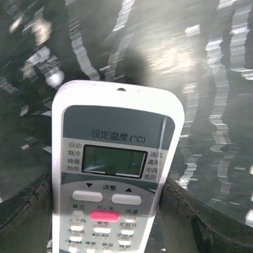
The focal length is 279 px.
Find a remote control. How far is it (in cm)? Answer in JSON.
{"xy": [117, 128], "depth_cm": 11.3}
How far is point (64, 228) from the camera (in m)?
0.14
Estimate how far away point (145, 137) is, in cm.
11.5
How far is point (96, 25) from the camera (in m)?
0.12
